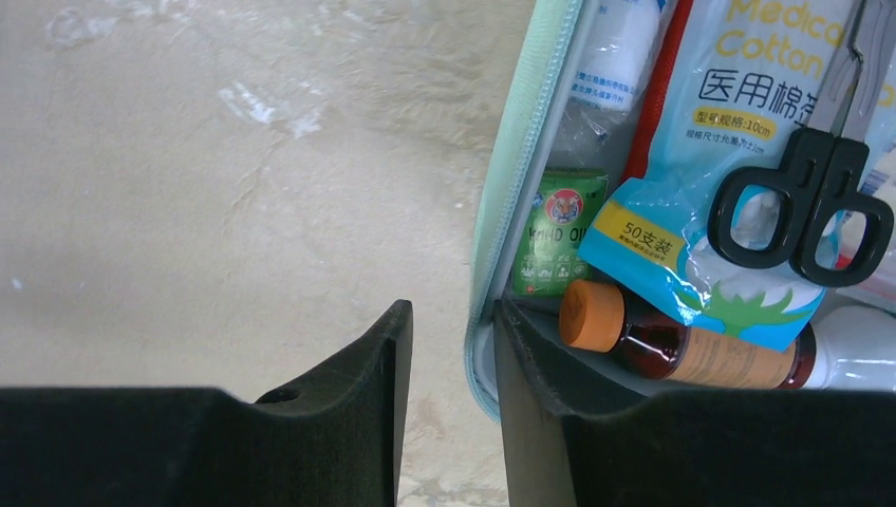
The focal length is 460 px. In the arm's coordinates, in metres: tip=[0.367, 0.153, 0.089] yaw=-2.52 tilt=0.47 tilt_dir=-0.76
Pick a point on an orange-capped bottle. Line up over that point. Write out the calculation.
Orange-capped bottle: at (611, 322)
Spot straight below the gripper: (468, 224)
Gap right in the image ≈ 0.056 m
Gap up in the image ≈ -0.013 m
Image right, in the arm's axes = (cos(yaw), sin(yaw)) = (cos(-2.52), sin(-2.52)) = (-0.813, -0.582)
Image up, in the arm's axes = (-sin(yaw), cos(yaw)) = (0.582, -0.813)
Move = gap right × image right + gap up × image up = 0.056 × (-0.813, -0.582) + (-0.013) × (0.582, -0.813) = (-0.053, -0.022) m
Target = tip + move = (0.367, 0.153) + (-0.053, -0.022) = (0.314, 0.131) m
Distance to move = √((-0.053)² + (-0.022)²) = 0.057 m
Lined up before moving (within 0.02 m)? 0.057 ≥ 0.02, so no
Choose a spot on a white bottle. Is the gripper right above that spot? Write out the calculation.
White bottle: at (854, 367)
Spot straight below the gripper: (468, 224)
Gap right in the image ≈ 0.156 m
Gap up in the image ≈ -0.036 m
Image right, in the arm's axes = (cos(yaw), sin(yaw)) = (cos(-2.52), sin(-2.52)) = (-0.813, -0.582)
Image up, in the arm's axes = (-sin(yaw), cos(yaw)) = (0.582, -0.813)
Move = gap right × image right + gap up × image up = 0.156 × (-0.813, -0.582) + (-0.036) × (0.582, -0.813) = (-0.148, -0.062) m
Target = tip + move = (0.367, 0.153) + (-0.148, -0.062) = (0.219, 0.091) m
Distance to move = √((-0.148)² + (-0.062)²) = 0.160 m
Lined up (within 0.02 m)? 0.160 ≥ 0.02, so no
